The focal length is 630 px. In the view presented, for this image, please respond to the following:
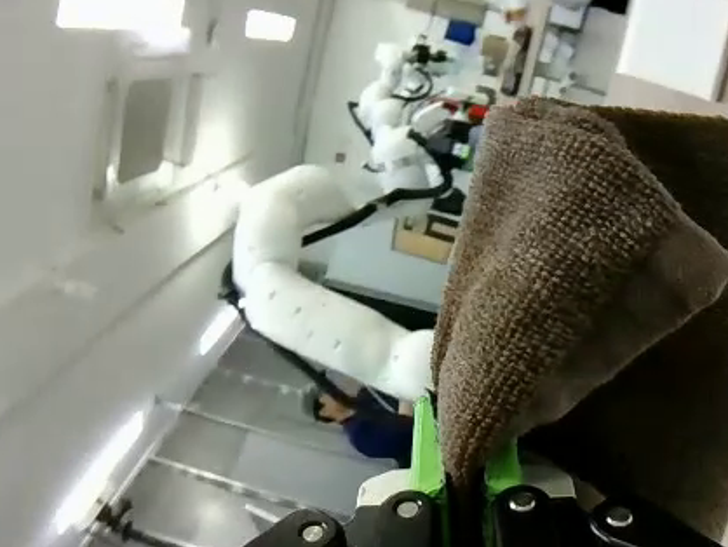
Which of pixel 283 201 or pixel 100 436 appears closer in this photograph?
pixel 283 201

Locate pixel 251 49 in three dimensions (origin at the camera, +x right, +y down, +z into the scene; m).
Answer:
(-0.815, -1.551, 4.247)

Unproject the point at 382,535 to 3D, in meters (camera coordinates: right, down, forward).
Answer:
(0.002, 0.043, 0.098)

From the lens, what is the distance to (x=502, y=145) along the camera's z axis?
0.407 ft

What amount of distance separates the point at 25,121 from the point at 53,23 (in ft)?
1.242

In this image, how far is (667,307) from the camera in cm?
10.3

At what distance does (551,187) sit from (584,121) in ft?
0.050

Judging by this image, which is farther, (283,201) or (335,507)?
(335,507)

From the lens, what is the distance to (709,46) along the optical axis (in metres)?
0.520

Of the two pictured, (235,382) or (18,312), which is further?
(235,382)

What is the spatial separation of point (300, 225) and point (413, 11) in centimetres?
539.3

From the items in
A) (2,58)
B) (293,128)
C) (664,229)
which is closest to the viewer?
(664,229)

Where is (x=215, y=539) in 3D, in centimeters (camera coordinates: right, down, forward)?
(-87.8, 151.1, 337.4)

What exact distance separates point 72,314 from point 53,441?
24.53 inches

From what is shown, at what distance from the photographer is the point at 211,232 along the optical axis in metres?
4.402

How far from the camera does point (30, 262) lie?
2.361 meters

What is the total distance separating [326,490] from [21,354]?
86.59 inches

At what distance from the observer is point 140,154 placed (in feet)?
10.173

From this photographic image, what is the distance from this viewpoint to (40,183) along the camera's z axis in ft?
7.589

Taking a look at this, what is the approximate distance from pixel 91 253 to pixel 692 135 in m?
3.044

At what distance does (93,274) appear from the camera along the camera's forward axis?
2903 millimetres

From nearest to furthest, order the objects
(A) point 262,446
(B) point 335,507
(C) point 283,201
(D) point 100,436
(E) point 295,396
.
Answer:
(C) point 283,201
(D) point 100,436
(B) point 335,507
(A) point 262,446
(E) point 295,396

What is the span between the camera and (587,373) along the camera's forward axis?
0.108 metres
